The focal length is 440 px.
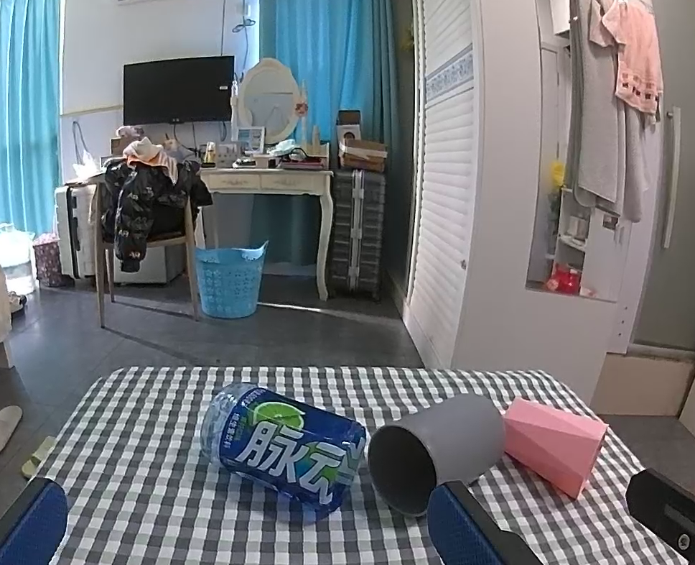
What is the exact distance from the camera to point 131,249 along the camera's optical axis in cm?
163.4

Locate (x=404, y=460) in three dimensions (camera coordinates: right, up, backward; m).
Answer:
(0.050, -0.137, -0.330)

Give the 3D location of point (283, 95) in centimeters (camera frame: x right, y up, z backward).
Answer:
(-33.1, 115.0, -253.0)

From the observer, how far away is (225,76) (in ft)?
8.239

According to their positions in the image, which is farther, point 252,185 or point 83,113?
point 83,113

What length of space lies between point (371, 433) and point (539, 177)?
1131mm

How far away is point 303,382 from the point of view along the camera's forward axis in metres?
0.479

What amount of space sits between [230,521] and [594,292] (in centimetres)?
144.2

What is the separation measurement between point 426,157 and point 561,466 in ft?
6.000

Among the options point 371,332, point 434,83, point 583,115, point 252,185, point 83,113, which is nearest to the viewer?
point 583,115

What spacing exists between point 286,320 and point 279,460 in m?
1.878

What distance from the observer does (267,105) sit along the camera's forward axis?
2.543 metres

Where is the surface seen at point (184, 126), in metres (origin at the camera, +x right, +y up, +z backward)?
(-0.999, 1.053, -2.624)

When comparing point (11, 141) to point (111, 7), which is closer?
point (111, 7)

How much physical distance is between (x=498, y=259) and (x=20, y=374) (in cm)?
175.0

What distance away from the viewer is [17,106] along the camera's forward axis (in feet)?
8.344

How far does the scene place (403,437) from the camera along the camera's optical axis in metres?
0.324

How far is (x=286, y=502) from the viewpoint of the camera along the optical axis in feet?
0.970

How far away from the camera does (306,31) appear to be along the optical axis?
98.99 inches

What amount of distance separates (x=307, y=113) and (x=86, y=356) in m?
1.902

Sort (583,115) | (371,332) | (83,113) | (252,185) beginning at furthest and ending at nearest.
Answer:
(83,113) → (252,185) → (371,332) → (583,115)

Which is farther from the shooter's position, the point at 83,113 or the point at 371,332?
the point at 83,113

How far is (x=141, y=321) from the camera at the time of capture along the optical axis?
1962 millimetres
